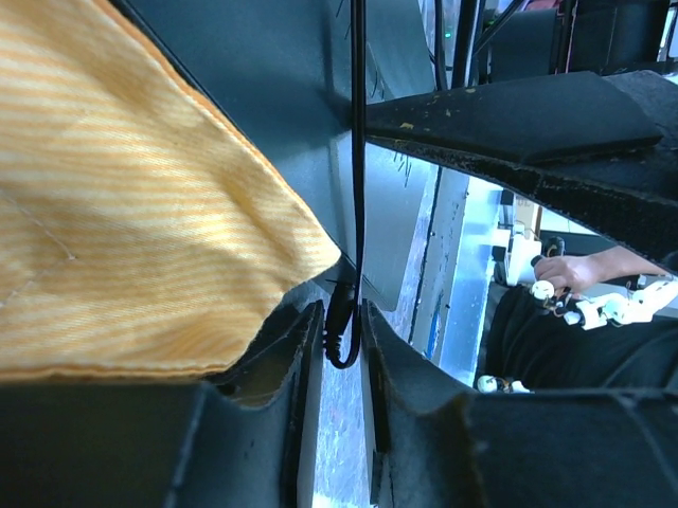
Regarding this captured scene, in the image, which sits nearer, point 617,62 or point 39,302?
point 39,302

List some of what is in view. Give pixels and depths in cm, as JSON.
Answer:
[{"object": "small black plug", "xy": [341, 330], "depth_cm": 14.2}]

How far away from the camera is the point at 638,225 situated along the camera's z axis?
0.248ft

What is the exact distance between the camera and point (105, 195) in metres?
0.066

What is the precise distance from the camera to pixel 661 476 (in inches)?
1.16

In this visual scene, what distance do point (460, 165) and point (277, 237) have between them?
0.147 feet

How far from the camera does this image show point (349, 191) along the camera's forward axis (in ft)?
0.381

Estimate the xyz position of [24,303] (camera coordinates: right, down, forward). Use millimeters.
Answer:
(-48, 7, 62)

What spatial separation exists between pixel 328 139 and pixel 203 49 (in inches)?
1.73

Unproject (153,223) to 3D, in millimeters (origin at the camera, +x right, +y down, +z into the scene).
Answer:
(-35, -6, 75)

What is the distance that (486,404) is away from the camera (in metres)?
0.036

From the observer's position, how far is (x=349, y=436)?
217 millimetres

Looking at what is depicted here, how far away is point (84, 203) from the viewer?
0.209 ft

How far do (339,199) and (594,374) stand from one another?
3.020 feet

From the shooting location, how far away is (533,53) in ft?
1.145

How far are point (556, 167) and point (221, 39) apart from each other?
0.065 metres

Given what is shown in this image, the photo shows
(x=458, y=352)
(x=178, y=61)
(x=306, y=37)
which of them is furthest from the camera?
(x=458, y=352)

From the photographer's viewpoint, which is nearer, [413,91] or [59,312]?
[59,312]
